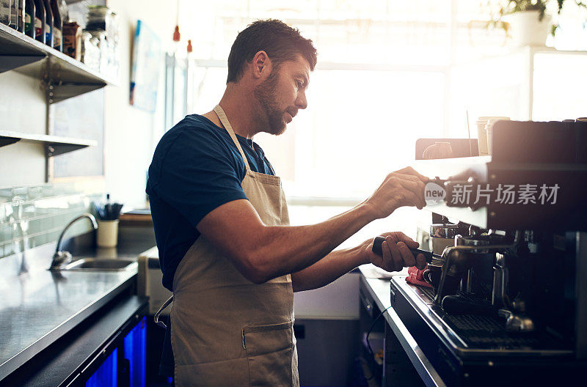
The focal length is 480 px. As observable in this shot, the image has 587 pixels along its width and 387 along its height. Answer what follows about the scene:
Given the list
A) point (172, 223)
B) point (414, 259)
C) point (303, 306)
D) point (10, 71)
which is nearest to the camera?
point (172, 223)

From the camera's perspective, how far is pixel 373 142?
4.30 m

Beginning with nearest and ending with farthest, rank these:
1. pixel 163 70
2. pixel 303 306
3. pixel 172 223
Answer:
pixel 172 223 → pixel 303 306 → pixel 163 70

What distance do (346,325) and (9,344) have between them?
73.4 inches

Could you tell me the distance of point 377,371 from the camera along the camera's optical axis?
7.59ft

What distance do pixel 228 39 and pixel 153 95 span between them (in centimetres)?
99

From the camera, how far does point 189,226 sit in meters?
1.13

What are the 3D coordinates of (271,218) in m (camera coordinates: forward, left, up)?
(1.28, 0.06, -0.07)

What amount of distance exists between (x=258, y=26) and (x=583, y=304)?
3.35 ft

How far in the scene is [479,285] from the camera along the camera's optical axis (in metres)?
1.30

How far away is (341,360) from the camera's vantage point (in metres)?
2.82

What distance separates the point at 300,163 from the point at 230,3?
1.57 metres

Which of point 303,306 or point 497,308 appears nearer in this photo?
point 497,308

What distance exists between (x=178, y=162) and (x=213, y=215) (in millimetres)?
156

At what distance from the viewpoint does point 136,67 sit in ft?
10.5

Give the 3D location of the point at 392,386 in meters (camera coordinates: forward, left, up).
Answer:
(1.77, -0.37, -0.72)

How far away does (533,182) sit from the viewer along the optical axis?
96cm

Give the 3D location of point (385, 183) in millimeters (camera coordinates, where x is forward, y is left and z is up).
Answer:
(1089, -210, 23)

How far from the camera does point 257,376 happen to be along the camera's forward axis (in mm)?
1155

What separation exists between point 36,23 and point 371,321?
6.78ft

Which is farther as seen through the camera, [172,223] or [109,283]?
[109,283]

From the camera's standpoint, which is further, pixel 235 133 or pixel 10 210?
pixel 10 210

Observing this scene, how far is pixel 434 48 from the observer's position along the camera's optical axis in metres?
4.25
